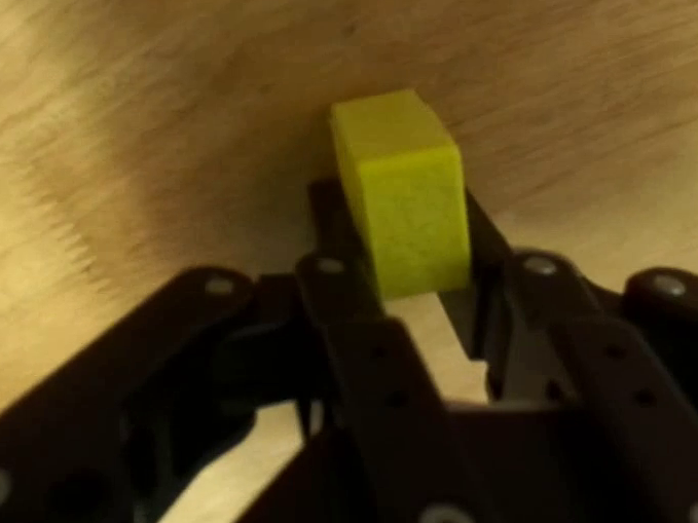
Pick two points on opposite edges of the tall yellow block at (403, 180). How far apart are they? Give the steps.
Real size ~ 4.2 cm
Edge pixels: (386, 94), (426, 293)
Size in pixels = sqrt((426 - 386)**2 + (293 - 94)**2) = 203 px
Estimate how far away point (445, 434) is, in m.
0.08
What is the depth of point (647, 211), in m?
0.17
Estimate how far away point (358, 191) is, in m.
0.14
